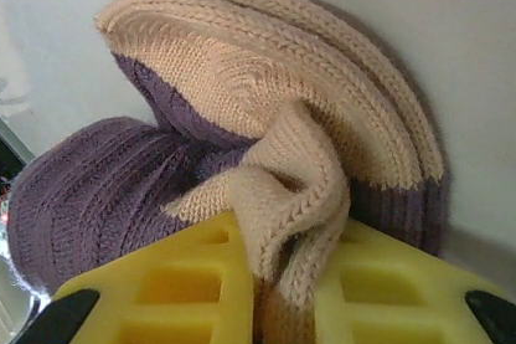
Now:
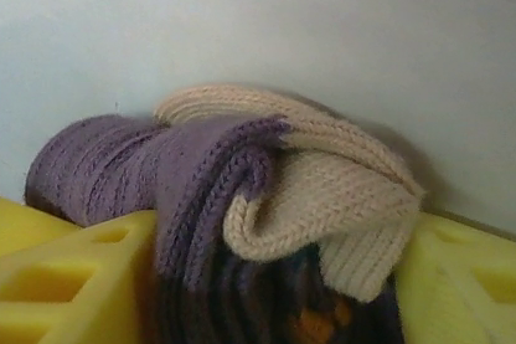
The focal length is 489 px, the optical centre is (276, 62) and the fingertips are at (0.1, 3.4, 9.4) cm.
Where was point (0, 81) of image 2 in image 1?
[36, 42]
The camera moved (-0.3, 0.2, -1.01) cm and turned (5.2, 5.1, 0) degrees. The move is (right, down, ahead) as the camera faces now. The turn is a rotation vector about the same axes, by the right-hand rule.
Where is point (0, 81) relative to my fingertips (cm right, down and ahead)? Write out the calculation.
Match in image 1: (36, 42)
Lens distortion: small
With the camera's turn undone = (36, 42) rotated by (-5.2, -5.1, 0) degrees = (-21, 87)
Disparity in x = -21 − 0 = -21 px
Pixels from centre = -21 − 276 = -297 px
Depth = (focal length × move right − pixels from centre × move ahead) / disparity = (489 × (-0.3) − (-297) × (-1.01)) / (-21) = (-146.7 − 299.97) / (-21) = -446.67 / (-21) = 21.3 cm
Right of the camera ≈ -12.2 cm
Down from the camera ≈ 0.8 cm
From the fingertips = (right, down, depth) − fingertips = (-12.2, 0.8, 21.3) − (0.1, 3.4, 9.4) = (-12.3, -2.6, 11.9) cm
Between the fingers? no
